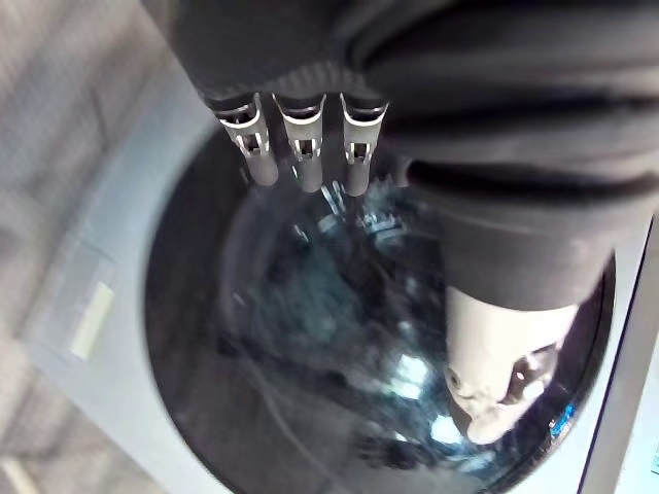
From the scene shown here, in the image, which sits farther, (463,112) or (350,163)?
(350,163)

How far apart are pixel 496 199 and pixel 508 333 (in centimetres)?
5.3

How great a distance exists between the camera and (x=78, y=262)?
0.379 meters

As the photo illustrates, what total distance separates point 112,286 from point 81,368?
0.300ft

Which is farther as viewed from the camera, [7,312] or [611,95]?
[7,312]

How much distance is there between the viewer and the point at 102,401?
1.023 ft

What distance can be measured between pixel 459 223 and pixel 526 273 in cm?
2.8

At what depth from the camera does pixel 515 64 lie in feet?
0.120

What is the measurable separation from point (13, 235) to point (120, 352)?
10.10 inches

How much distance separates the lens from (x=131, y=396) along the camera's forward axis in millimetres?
301

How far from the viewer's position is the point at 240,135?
110mm

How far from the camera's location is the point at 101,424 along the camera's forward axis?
30.6cm

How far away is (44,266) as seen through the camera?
40.1 cm

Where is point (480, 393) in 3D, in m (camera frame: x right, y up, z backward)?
(0.051, -0.049, -0.111)

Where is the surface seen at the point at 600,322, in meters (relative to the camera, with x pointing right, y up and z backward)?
(0.164, -0.041, -0.193)

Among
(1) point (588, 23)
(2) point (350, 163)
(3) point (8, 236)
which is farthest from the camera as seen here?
(3) point (8, 236)

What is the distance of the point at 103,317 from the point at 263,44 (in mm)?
392

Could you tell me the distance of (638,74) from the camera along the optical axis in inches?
1.26

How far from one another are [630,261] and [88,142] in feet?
2.033

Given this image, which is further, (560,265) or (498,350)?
(498,350)

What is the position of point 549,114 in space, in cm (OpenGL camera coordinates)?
(2.7, 1.8, -4.0)

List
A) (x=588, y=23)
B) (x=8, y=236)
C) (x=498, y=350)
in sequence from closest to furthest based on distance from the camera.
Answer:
(x=588, y=23) → (x=498, y=350) → (x=8, y=236)

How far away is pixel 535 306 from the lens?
0.223 ft
